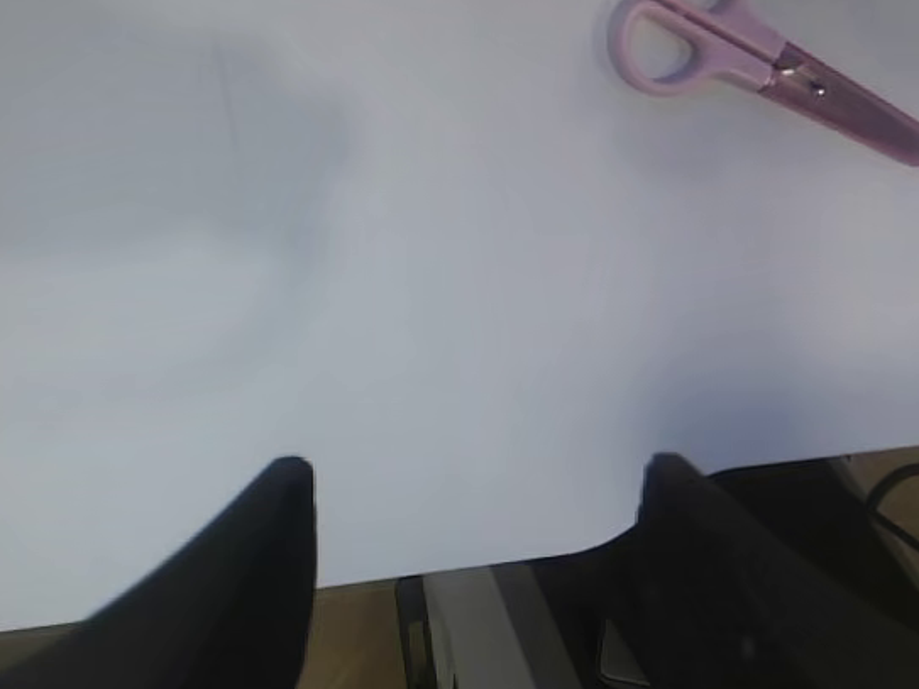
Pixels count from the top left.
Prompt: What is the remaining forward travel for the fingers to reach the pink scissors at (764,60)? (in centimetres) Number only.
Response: 19.4

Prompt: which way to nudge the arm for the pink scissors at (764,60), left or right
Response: right

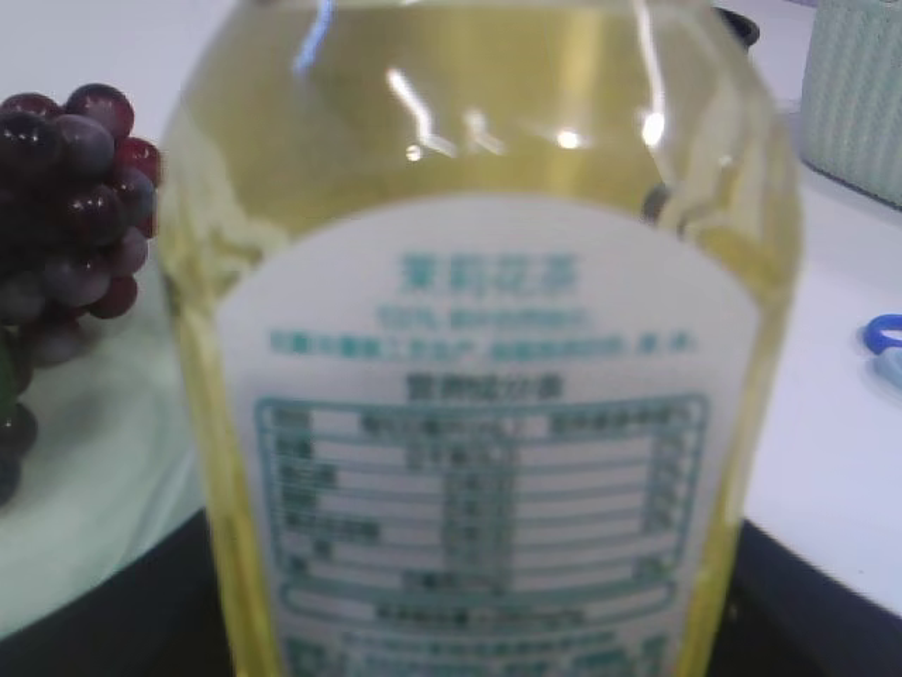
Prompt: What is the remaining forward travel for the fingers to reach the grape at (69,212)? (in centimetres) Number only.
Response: 9.6

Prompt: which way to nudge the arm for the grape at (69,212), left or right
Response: left

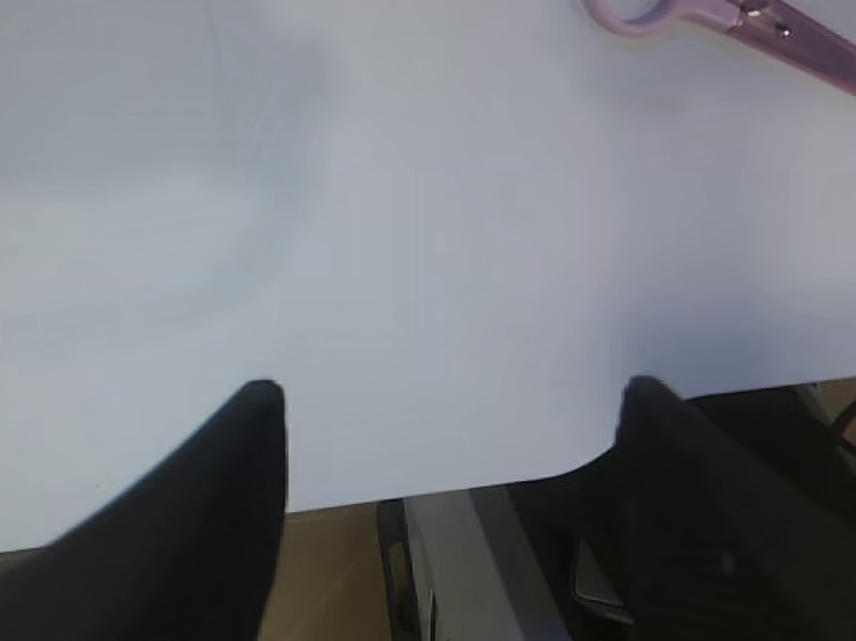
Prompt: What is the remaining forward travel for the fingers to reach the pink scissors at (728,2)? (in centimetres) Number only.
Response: 19.3

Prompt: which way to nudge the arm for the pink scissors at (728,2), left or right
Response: right

